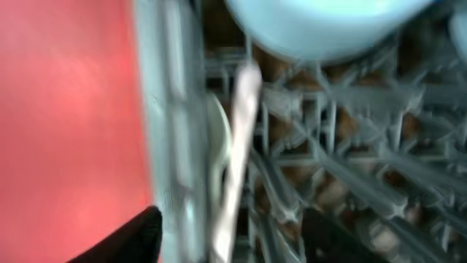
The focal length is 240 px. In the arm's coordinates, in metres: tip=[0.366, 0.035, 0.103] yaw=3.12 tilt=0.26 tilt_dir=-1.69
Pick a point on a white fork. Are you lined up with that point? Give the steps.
White fork: at (239, 116)
Going straight down, the gripper lands at: (228, 163)
Offset right in the picture ≈ 0.007 m
Offset up in the picture ≈ 0.032 m
Picture right, in the arm's axes = (cos(yaw), sin(yaw)) = (cos(3.12), sin(3.12)) = (-1.000, 0.022)
Picture up, in the arm's axes = (-sin(yaw), cos(yaw)) = (-0.022, -1.000)
Move = offset right × picture right + offset up × picture up = 0.007 × (-1.000, 0.022) + 0.032 × (-0.022, -1.000) = (-0.008, -0.032) m
New position = tip + move = (0.366, 0.035) + (-0.008, -0.032) = (0.358, 0.003) m
Distance to move = √((-0.008)² + (-0.032)²) = 0.033 m
Lined up (within 0.02 m)? 0.033 ≥ 0.02, so no
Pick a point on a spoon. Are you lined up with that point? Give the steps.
Spoon: at (217, 135)
Going straight down, the gripper lands at: (228, 163)
Offset right in the picture ≈ -0.008 m
Offset up in the picture ≈ 0.019 m
Picture right, in the arm's axes = (cos(yaw), sin(yaw)) = (cos(3.12), sin(3.12)) = (-1.000, 0.022)
Picture up, in the arm's axes = (-sin(yaw), cos(yaw)) = (-0.022, -1.000)
Move = offset right × picture right + offset up × picture up = -0.008 × (-1.000, 0.022) + 0.019 × (-0.022, -1.000) = (0.008, -0.019) m
New position = tip + move = (0.366, 0.035) + (0.008, -0.019) = (0.374, 0.016) m
Distance to move = √(0.008² + (-0.019)²) = 0.021 m
Lined up (within 0.02 m)? 0.021 ≥ 0.02, so no
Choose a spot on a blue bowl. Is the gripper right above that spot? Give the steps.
Blue bowl: at (320, 21)
Going straight down, the gripper lands at: (228, 163)
Offset right in the picture ≈ 0.038 m
Offset up in the picture ≈ 0.080 m
Picture right, in the arm's axes = (cos(yaw), sin(yaw)) = (cos(3.12), sin(3.12)) = (-1.000, 0.022)
Picture up, in the arm's axes = (-sin(yaw), cos(yaw)) = (-0.022, -1.000)
Move = offset right × picture right + offset up × picture up = 0.038 × (-1.000, 0.022) + 0.080 × (-0.022, -1.000) = (-0.040, -0.079) m
New position = tip + move = (0.366, 0.035) + (-0.040, -0.079) = (0.326, -0.044) m
Distance to move = √((-0.040)² + (-0.079)²) = 0.089 m
Lined up (within 0.02 m)? 0.089 ≥ 0.02, so no
